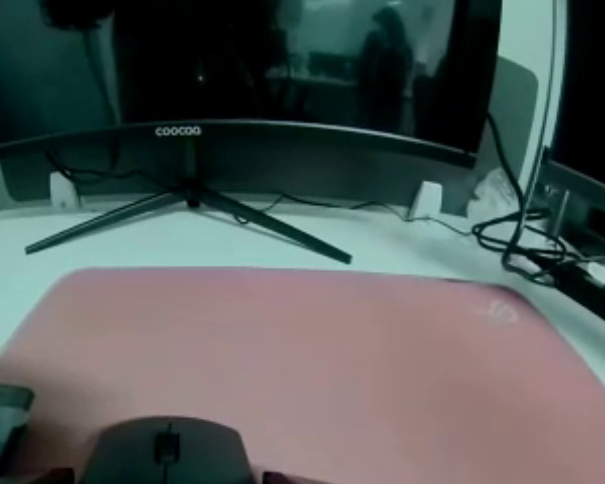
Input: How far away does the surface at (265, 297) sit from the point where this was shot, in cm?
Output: roughly 21.7 centimetres
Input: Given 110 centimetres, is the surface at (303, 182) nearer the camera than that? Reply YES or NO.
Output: YES
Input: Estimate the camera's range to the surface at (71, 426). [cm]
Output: roughly 9.1 centimetres
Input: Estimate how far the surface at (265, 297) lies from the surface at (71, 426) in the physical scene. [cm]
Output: roughly 15.2 centimetres
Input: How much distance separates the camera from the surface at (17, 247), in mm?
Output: roughly 248 millimetres
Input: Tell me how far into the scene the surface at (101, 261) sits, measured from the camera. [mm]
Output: roughly 239 millimetres
